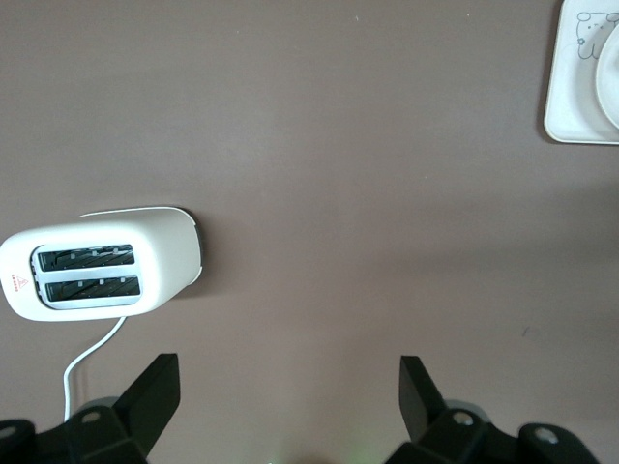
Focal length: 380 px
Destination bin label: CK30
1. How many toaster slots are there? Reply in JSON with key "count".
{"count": 2}
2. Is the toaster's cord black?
No, the cord is white.
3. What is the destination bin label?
CK30
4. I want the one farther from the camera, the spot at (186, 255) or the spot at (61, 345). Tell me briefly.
The spot at (61, 345) lies farther out.
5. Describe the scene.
A white toaster lies on the left of a plain grey-brown surface, with its cord trailing down. Part of a white tray with a bear drawing and a round white item on it shows in the upper right corner. Two black gripper fingers reach in from the bottom edge.
